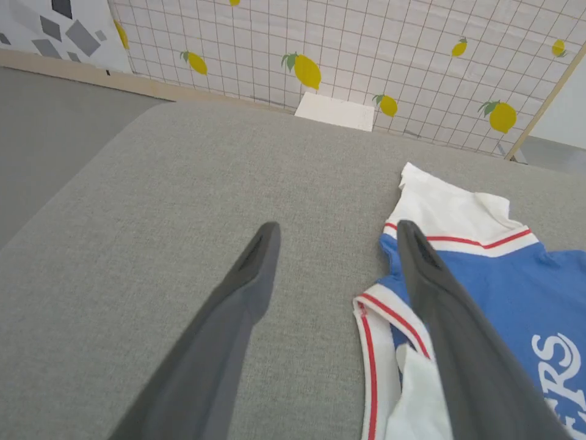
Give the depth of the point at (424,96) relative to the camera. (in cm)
Somewhere near 82.0 cm.
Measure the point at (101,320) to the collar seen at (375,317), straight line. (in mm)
I get 208 mm.
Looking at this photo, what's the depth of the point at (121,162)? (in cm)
36.3 cm from the camera.
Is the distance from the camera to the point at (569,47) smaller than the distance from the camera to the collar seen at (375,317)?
no
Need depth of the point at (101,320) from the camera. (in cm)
It's 23.8 cm away.
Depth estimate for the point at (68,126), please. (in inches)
Looks like 38.3 in.
